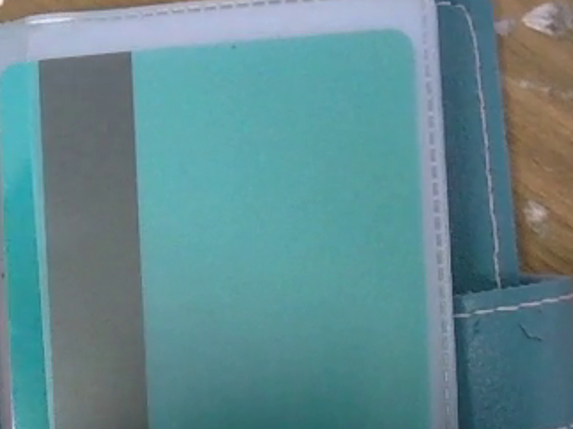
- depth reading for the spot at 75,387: 0.09m
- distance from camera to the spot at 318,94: 0.09m
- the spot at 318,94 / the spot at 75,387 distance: 0.05m
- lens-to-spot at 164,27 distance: 0.09m
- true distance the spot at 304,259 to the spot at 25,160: 0.04m
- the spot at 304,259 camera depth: 0.09m
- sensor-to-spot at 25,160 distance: 0.09m
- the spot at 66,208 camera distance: 0.09m
